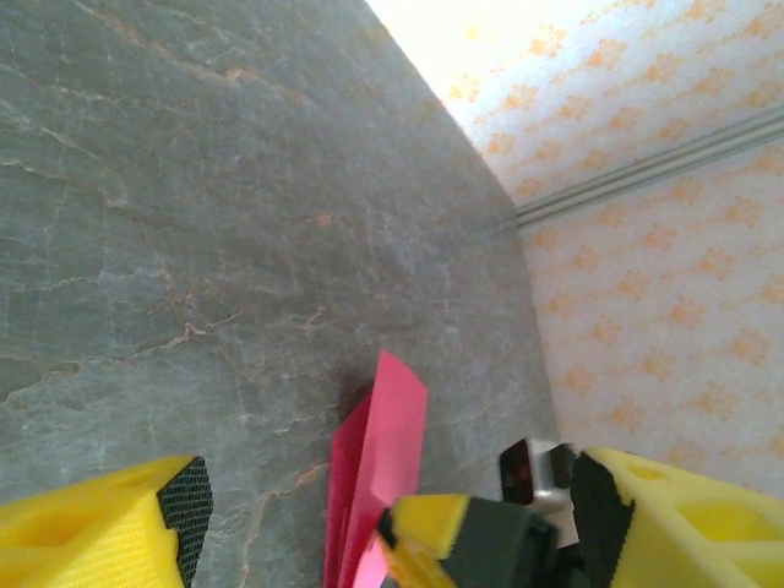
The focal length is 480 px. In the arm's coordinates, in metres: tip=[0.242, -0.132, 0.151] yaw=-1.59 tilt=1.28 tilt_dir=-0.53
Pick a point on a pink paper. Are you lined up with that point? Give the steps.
Pink paper: at (376, 446)
Where the gripper would land if lowered straight down: (30, 519)
Error right in the picture ≈ 0.170 m
Error up in the picture ≈ 0.056 m
Picture right, in the arm's axes = (cos(yaw), sin(yaw)) = (cos(-1.59), sin(-1.59)) = (-0.019, -1.000)
Picture up, in the arm's axes = (-sin(yaw), cos(yaw)) = (1.000, -0.019)
Move = error right × picture right + error up × picture up = 0.170 × (-0.019, -1.000) + 0.056 × (1.000, -0.019) = (0.053, -0.171) m
New position = tip + move = (0.242, -0.132) + (0.053, -0.171) = (0.295, -0.303) m
Length of the move = √(0.053² + (-0.171)²) = 0.179 m
Lined up (within 0.02 m)? 0.179 ≥ 0.02, so no
